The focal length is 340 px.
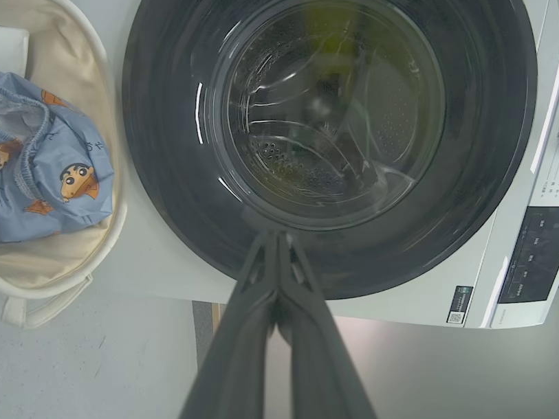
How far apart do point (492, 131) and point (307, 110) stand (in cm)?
23.0

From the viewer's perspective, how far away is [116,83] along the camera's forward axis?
450 mm

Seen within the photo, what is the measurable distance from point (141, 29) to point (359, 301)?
0.468 metres

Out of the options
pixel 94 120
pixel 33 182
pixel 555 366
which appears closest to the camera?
pixel 33 182

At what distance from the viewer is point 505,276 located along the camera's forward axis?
468 millimetres

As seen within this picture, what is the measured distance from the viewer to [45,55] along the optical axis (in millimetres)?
417

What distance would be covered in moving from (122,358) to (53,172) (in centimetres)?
71.9

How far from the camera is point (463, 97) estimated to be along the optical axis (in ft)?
1.293

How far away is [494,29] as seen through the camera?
35.1 cm

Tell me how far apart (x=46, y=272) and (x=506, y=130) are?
543 millimetres

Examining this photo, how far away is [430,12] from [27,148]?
0.449 metres

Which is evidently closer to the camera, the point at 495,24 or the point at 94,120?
the point at 495,24

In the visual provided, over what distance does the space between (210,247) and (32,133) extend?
242 millimetres

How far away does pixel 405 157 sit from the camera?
0.437 meters

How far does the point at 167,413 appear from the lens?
119.0 cm

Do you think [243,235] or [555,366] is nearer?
[243,235]

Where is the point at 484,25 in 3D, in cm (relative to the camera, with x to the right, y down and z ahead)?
(22.3, -20.0, 35.2)

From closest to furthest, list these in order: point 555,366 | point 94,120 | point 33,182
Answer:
point 33,182 → point 94,120 → point 555,366

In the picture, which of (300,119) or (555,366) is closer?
(300,119)

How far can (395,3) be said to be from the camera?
1.238ft

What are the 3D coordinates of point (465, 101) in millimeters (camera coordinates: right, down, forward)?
(223, -129, 394)

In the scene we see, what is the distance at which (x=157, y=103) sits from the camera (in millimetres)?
425

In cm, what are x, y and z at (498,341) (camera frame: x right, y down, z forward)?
(93.8, 57.0, 140.5)
